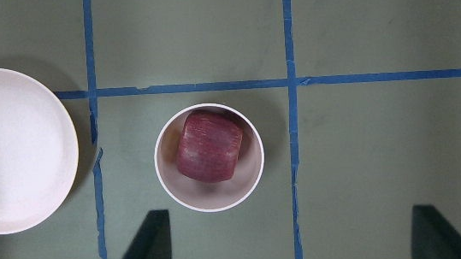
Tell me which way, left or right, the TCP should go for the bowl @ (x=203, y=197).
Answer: Left.
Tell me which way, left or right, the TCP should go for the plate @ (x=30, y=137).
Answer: Left.
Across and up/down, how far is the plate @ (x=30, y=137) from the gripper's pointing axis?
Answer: Left 29.5 cm, down 5.4 cm.
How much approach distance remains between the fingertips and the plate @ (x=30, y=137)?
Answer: Approx. 31.9 cm.
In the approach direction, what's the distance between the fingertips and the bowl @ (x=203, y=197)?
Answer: Approx. 28.5 cm.
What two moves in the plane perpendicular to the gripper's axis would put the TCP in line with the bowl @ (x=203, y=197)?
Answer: Left 7.9 cm, down 11.4 cm.
